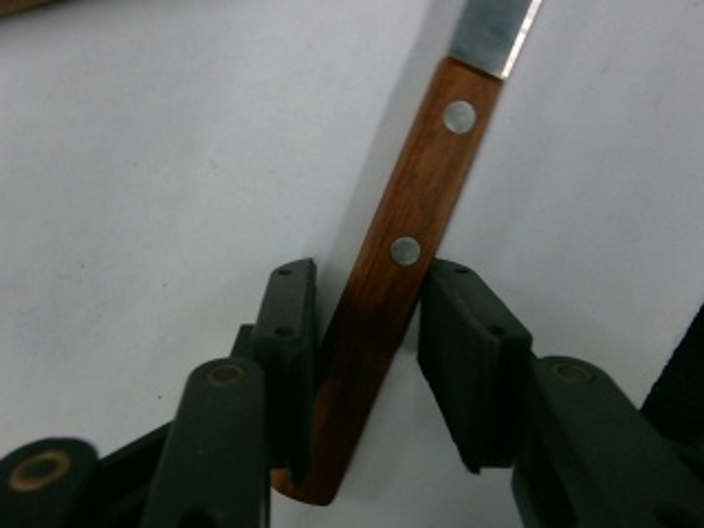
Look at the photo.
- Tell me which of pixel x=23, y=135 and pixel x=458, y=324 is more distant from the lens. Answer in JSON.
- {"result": "pixel x=23, y=135"}
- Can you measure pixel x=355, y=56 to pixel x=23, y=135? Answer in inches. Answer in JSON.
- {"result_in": 2.9}
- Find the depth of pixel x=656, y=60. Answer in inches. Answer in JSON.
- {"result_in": 4.0}
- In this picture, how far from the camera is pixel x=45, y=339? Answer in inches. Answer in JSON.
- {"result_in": 4.2}
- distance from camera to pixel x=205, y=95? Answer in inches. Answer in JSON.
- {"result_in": 3.9}
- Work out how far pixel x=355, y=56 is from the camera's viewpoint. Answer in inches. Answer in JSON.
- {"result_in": 3.9}
